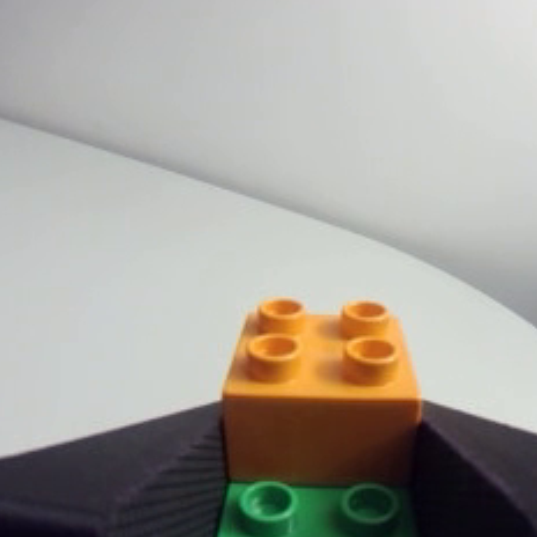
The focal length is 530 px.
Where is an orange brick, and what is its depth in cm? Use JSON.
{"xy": [318, 385], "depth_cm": 8.6}
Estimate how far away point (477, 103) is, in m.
0.711
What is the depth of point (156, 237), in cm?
59.9
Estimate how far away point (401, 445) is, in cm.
8.7
